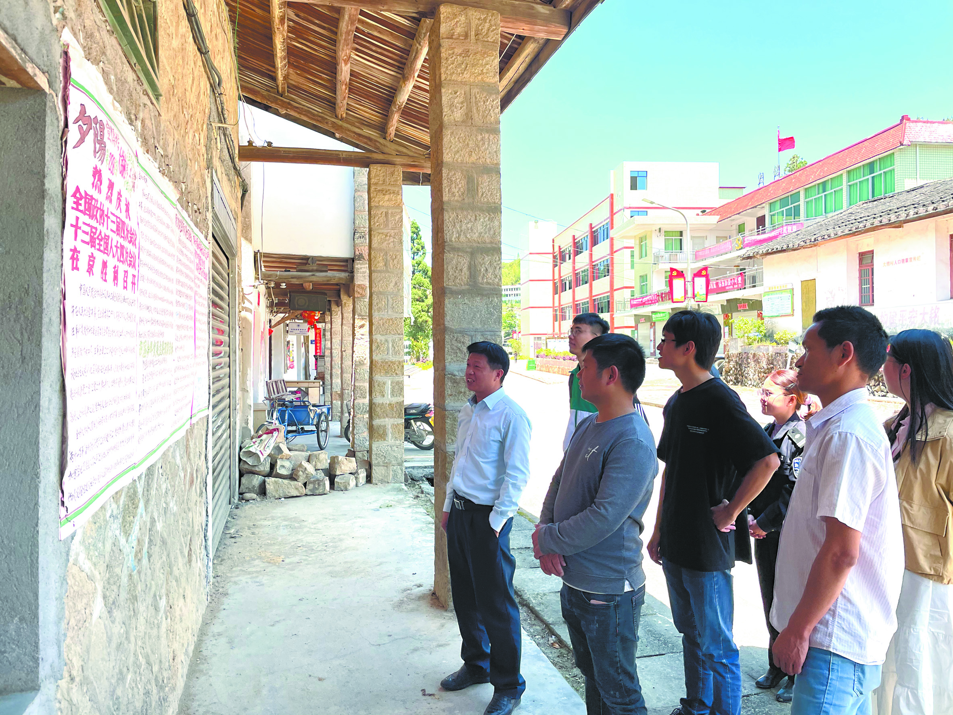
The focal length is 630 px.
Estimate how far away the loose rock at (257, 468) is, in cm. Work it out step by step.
Endpoints: (238, 467), (270, 466)
Actual size ≈ 35.2 cm
Size in pixels = √((270 - 238)² + (467 - 466)²) = 32 px
Distance from the camera = focal length × actual size / size in pixels = 630 × 35.2 / 32 = 693.0 cm
